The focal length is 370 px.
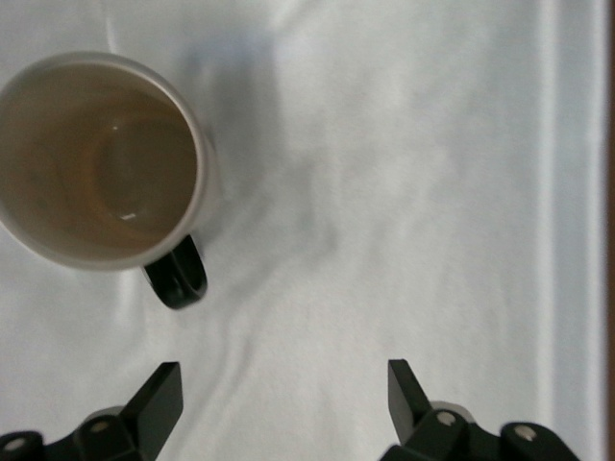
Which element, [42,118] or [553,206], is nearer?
[42,118]

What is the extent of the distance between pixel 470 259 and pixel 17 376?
31.4cm

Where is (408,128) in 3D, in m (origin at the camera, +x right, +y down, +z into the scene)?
(0.068, -0.072, 0.256)

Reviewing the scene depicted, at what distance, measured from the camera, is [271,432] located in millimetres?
261

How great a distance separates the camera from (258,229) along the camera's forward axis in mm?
249

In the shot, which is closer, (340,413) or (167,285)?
(167,285)

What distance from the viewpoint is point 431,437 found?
0.097 metres

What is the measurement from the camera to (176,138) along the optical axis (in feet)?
0.764

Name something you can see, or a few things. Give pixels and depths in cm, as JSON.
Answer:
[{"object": "cloth", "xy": [404, 192], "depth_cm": 25.9}, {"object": "mug", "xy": [96, 159], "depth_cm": 22.5}]

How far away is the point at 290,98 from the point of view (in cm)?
24.6

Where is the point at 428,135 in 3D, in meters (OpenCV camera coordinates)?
(0.082, -0.067, 0.259)

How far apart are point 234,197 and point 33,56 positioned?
148 mm

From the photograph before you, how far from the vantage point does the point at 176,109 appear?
0.745ft

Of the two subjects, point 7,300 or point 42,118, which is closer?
point 42,118

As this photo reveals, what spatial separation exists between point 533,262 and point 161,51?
297 mm

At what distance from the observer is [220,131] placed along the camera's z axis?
241 millimetres

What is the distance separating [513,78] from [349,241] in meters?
0.166

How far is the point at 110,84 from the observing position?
197 millimetres
